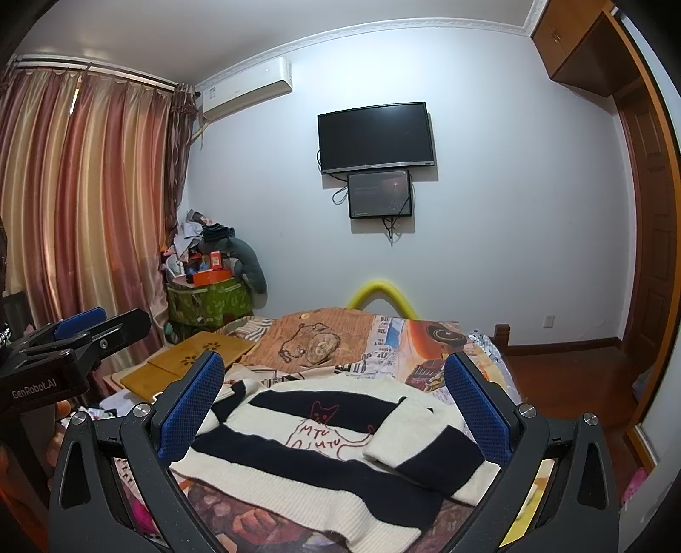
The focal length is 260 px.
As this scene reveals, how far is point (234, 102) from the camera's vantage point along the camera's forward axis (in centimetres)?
165.8

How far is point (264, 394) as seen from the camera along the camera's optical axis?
1.824ft

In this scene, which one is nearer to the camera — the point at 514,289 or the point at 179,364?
the point at 179,364

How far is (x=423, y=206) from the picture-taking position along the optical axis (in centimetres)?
151.5

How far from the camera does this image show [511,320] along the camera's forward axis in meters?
1.472

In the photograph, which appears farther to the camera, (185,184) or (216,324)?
(185,184)

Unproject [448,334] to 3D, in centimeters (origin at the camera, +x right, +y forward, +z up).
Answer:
(39.6, 82.7, -17.7)

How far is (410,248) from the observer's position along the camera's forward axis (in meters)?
1.601

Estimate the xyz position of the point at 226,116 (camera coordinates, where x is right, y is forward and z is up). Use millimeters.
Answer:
(-917, 1808, 1437)

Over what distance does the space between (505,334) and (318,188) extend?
1.425m

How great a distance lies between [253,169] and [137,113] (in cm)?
121.0

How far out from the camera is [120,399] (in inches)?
26.65

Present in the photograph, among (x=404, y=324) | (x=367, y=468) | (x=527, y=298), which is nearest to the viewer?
(x=367, y=468)

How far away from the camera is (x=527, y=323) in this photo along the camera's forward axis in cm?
143.4

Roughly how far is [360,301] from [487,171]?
1.207 m

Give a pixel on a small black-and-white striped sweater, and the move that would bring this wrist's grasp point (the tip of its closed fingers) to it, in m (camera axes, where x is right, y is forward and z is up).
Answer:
(324, 443), offset (-0.016, 0.267, -0.241)

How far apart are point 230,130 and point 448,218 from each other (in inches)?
72.19

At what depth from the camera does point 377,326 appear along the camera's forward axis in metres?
0.952
